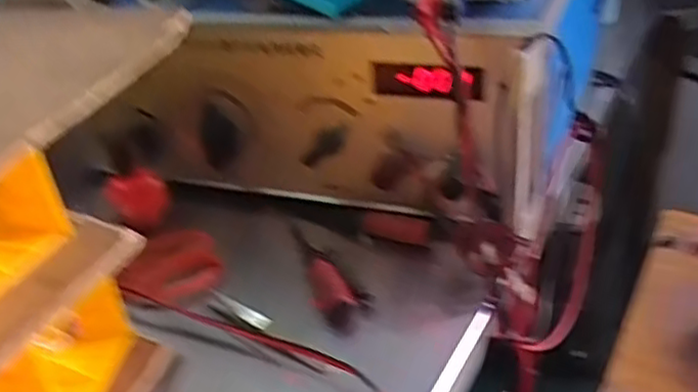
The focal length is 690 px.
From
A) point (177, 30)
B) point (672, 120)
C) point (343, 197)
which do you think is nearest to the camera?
point (177, 30)

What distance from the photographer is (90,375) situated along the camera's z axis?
413mm

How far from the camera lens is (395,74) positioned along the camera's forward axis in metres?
0.481

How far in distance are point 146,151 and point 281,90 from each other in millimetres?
154

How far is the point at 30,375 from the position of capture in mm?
358

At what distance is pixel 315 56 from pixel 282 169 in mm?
103

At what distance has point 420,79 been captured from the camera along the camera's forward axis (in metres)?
0.478

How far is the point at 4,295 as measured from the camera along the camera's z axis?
0.339 m

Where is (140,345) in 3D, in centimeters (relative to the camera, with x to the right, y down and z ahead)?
(-13.1, 9.4, 43.7)

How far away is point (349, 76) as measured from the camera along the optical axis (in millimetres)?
495

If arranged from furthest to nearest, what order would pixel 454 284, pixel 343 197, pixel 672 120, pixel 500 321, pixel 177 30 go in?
pixel 672 120 → pixel 343 197 → pixel 454 284 → pixel 500 321 → pixel 177 30

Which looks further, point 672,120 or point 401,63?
point 672,120

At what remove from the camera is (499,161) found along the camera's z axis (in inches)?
16.99

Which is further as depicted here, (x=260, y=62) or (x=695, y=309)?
(x=695, y=309)

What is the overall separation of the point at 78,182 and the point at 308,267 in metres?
0.284

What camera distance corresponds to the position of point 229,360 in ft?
1.410

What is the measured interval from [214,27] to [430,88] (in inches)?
6.71

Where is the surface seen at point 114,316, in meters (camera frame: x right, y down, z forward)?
(-0.148, 0.076, 0.438)

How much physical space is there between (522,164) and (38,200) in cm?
28.0

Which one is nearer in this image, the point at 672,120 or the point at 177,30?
the point at 177,30

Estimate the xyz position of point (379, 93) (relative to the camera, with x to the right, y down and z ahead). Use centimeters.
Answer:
(2.2, -7.3, 49.2)

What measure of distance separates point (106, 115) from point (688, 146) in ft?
3.274

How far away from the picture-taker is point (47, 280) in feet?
1.124
